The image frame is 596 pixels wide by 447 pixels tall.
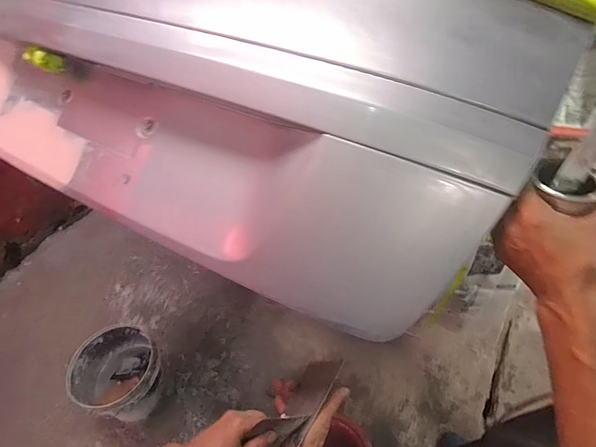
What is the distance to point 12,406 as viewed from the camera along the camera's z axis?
1.553 m

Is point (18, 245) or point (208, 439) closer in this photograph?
point (208, 439)

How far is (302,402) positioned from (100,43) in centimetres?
65.5

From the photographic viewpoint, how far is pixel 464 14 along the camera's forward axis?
1.165ft

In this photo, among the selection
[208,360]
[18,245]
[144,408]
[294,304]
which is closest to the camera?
[294,304]

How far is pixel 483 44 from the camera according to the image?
355mm

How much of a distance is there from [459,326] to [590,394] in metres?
0.963

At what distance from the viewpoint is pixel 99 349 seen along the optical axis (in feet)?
4.160

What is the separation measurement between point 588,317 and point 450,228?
14.5 cm

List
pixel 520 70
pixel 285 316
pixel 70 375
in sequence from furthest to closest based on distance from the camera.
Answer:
pixel 285 316, pixel 70 375, pixel 520 70

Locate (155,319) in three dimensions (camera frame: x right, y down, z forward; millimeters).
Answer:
(-664, 447, 1628)

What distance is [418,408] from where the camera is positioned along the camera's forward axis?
54.41 inches

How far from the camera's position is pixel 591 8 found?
33.6cm

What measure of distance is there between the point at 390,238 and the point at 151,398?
132.8cm

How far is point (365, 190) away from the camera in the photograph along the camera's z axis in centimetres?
39.7

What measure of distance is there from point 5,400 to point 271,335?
1.206 metres

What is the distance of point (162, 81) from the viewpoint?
1.746 ft

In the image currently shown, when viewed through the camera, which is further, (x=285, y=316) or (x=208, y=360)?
(x=285, y=316)

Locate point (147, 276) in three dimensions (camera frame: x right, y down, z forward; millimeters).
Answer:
(-765, 270, 1769)

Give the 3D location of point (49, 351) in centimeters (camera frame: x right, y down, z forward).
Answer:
(-115.7, 59.7, 162.6)

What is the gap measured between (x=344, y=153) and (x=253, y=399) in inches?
51.12

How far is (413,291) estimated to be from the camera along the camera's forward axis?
399mm

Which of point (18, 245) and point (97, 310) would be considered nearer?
point (97, 310)
